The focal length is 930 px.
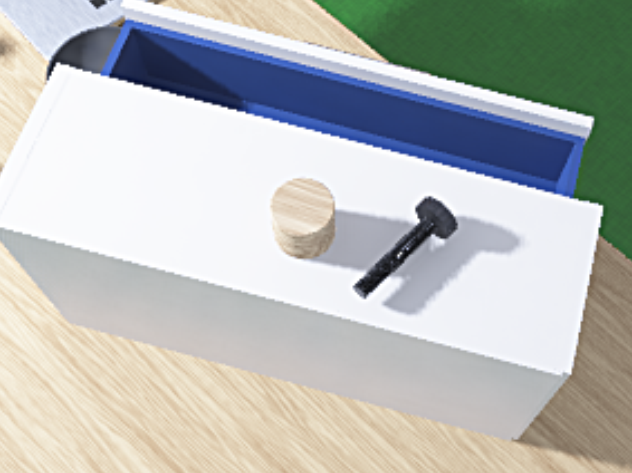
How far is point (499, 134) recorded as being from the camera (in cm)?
89.8

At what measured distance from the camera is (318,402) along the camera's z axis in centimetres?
99.7

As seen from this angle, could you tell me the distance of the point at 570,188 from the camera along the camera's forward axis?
2.783ft

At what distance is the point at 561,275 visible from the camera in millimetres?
774

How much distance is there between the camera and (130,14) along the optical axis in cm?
92.8

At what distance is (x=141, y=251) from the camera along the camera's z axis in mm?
795

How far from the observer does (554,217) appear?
797 millimetres

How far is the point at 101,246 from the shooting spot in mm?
797
